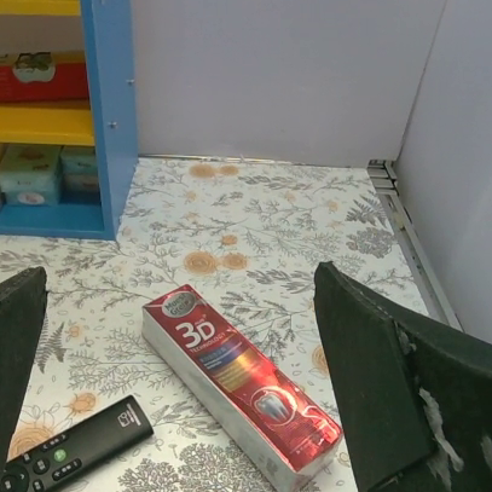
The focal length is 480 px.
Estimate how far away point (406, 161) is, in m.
0.71
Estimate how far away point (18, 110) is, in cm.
54.5
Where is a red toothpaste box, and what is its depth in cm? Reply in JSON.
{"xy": [276, 423], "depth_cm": 35.3}
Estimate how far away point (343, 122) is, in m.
0.72
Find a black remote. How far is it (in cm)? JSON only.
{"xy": [67, 456], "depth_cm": 35.9}
